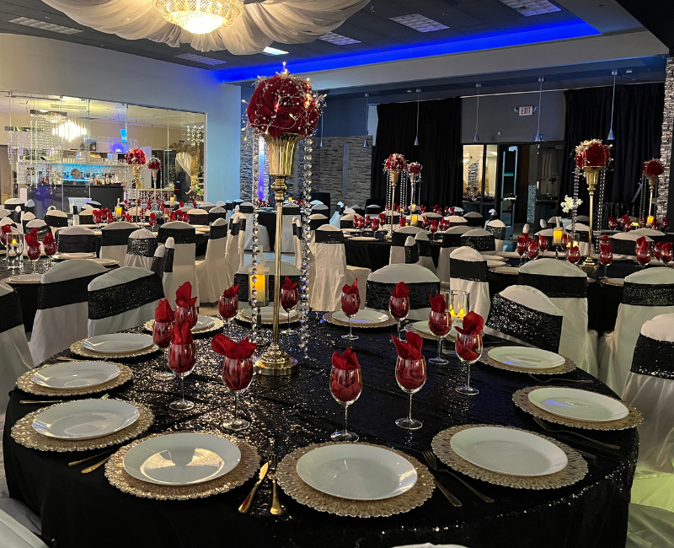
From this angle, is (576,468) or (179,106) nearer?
(576,468)

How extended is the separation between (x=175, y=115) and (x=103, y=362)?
513 inches

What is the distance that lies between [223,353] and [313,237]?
553cm

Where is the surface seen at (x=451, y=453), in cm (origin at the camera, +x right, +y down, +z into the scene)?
(26, 41, 139)

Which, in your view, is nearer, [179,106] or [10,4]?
[10,4]

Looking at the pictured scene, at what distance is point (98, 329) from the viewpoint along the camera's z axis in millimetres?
2652

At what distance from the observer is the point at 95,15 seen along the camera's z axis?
462 cm

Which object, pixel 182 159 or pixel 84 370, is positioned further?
pixel 182 159

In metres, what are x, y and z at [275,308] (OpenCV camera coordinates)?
(-0.21, 0.12, 2.06)

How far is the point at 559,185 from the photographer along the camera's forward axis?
502 inches

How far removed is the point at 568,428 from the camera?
5.20 ft

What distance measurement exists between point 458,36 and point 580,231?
16.8 ft

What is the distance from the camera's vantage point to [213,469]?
4.28 feet

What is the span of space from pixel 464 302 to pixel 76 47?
11.9 meters

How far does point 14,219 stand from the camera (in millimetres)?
7898

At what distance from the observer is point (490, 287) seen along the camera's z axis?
4.45m

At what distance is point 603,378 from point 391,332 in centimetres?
171

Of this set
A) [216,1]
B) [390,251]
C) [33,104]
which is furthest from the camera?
[33,104]

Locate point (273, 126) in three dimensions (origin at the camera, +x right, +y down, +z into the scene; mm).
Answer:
(-199, -461, 1893)

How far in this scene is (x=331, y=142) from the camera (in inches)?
624

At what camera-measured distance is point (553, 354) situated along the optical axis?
2180 millimetres

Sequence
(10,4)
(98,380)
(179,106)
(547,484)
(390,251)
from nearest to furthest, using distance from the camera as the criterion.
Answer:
1. (547,484)
2. (98,380)
3. (390,251)
4. (10,4)
5. (179,106)

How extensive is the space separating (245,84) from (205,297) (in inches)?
367
